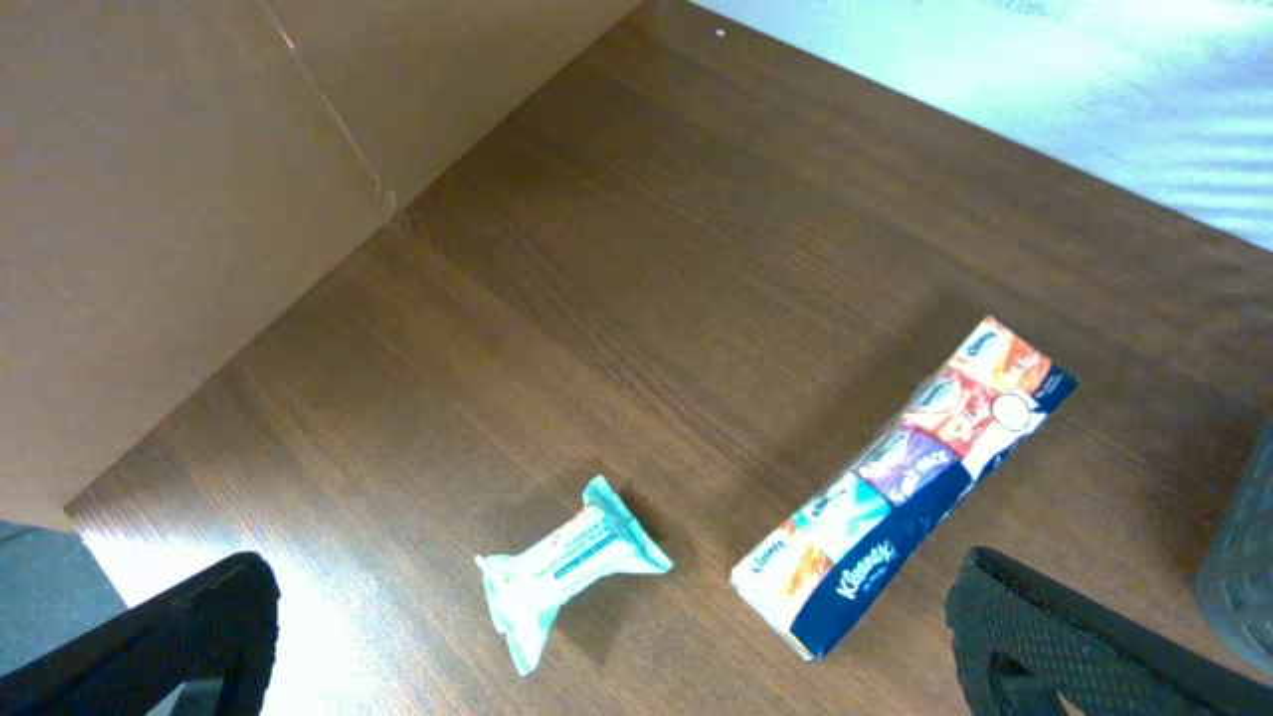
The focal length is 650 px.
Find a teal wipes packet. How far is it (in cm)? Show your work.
Position in the image: (599, 545)
Endpoints: (494, 621), (635, 518)
Size in pixels = √((635 − 494)² + (621 − 518)²) = 175 px
Real size ≈ 11.6 cm
Depth = focal length × real size ÷ size in pixels = 650 × 11.6 ÷ 175 = 43.1 cm
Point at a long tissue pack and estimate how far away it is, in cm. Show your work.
Position in the image: (820, 567)
Endpoints: (868, 448), (940, 519)
Size in pixels = √((940 − 868)² + (519 − 448)²) = 101 px
Real size ≈ 6.3 cm
Depth = focal length × real size ÷ size in pixels = 650 × 6.3 ÷ 101 = 40.5 cm
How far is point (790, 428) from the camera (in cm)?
50.7
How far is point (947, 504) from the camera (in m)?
0.420
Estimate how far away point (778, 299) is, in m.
0.561
